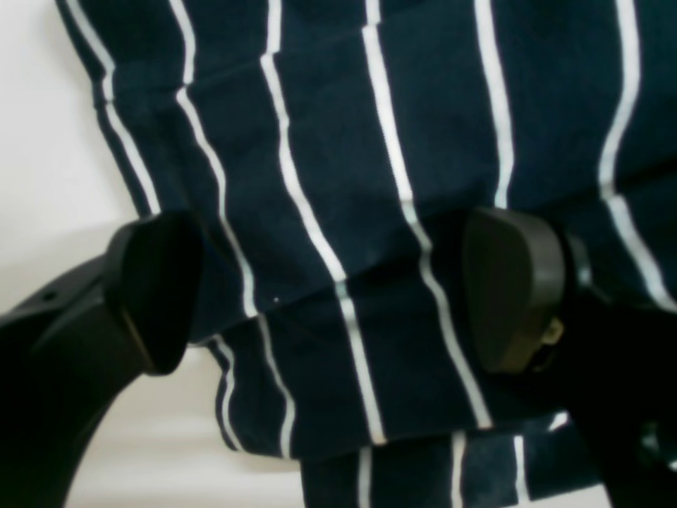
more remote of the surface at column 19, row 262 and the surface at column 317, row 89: the surface at column 19, row 262
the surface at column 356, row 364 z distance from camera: 10.9 cm
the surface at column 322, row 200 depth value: 10.2 cm
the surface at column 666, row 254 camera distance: 9.6 cm
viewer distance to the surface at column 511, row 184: 10.1 cm
